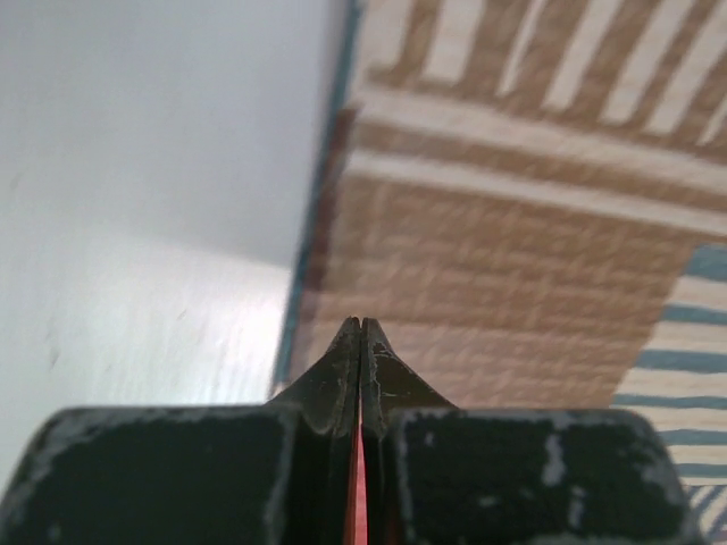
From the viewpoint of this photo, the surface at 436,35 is 0.13 metres away.
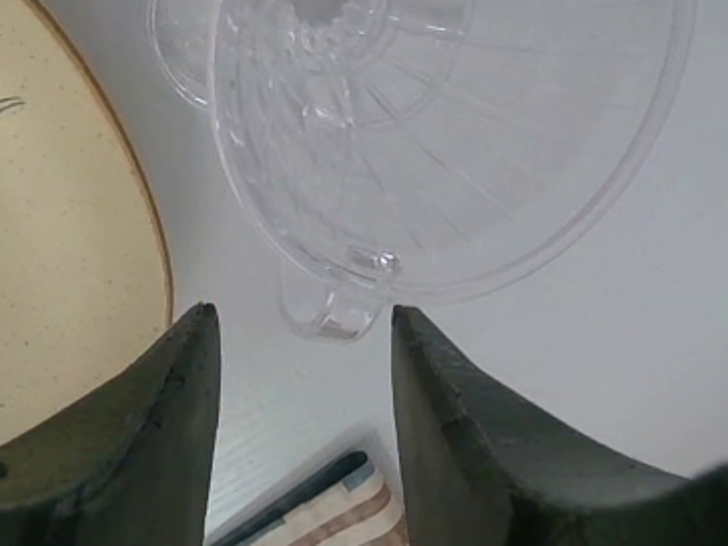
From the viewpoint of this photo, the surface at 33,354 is 0.21 metres away.
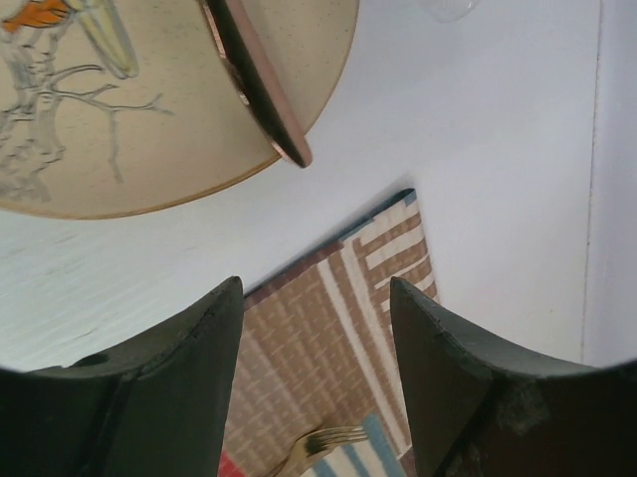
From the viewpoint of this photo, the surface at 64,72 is 0.14 metres away.
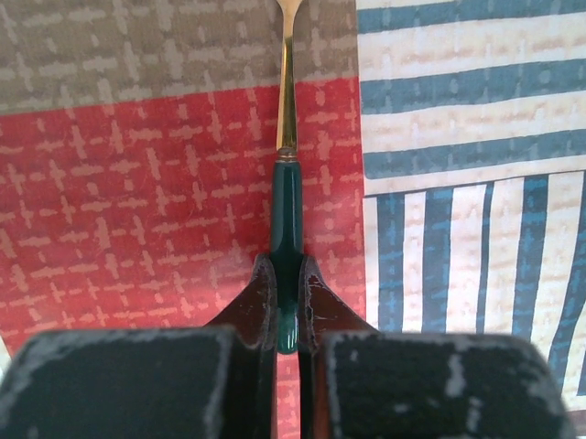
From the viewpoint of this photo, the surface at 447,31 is 0.13 metres away.
